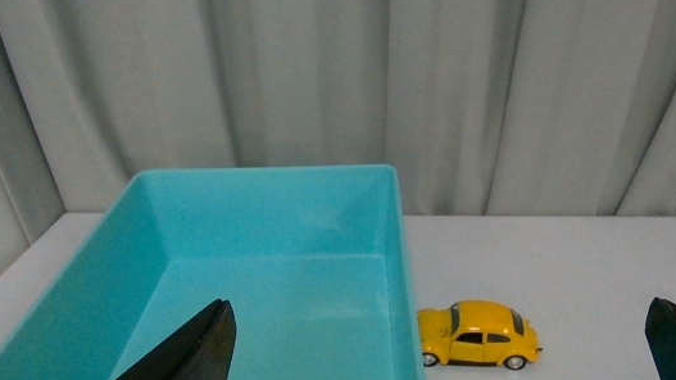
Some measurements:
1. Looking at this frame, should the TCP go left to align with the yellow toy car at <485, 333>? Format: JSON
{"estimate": false}
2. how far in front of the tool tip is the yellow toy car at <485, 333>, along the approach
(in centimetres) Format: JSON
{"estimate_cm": 20.8}
